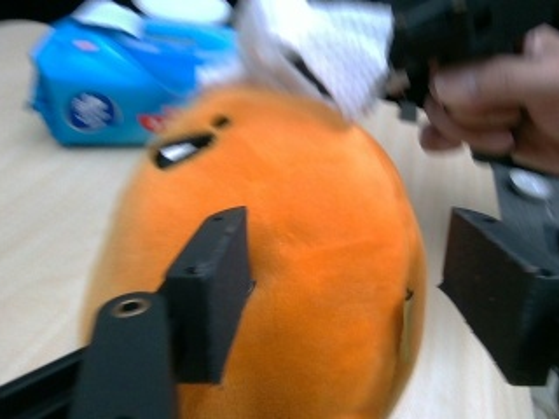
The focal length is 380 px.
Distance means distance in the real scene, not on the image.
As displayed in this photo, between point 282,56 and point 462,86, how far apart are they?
0.263 ft

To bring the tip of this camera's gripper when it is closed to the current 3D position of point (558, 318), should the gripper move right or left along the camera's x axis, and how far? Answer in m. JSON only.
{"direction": "right", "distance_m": 0.032}

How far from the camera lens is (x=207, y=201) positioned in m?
0.102

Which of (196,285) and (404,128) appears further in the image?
(404,128)

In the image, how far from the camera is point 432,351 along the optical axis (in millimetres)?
188

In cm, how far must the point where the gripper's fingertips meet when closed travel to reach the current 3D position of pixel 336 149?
2.9

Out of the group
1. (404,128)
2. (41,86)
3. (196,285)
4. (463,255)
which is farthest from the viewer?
(404,128)

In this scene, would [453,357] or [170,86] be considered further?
[170,86]

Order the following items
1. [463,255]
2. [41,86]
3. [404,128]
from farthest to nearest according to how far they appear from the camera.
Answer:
1. [404,128]
2. [41,86]
3. [463,255]

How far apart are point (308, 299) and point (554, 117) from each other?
0.153 metres

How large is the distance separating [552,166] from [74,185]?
0.996 ft

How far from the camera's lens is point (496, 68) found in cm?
15.2

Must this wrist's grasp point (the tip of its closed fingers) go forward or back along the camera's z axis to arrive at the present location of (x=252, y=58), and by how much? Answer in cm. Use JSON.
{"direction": "forward", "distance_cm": 2.6}

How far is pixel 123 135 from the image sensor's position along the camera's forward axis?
298 millimetres

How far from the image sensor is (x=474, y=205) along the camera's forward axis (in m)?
0.286

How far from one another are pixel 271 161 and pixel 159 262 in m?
0.047

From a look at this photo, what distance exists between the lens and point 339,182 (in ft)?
0.387

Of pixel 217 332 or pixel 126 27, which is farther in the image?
pixel 126 27

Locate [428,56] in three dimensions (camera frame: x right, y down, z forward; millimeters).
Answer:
(60, -61, 146)

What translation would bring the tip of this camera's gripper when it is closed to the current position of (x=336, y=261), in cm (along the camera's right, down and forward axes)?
(-0.3, 0.8, 0.0)

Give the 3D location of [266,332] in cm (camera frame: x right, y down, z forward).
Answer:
(-0.3, 3.1, 9.6)

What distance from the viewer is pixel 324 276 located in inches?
4.40

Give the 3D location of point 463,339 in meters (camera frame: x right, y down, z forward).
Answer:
(0.098, 0.070, 0.194)

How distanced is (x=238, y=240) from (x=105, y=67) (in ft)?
0.811

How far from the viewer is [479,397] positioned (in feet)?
0.560

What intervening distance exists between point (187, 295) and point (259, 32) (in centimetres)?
10.0

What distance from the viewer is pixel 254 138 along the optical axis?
12.5 centimetres
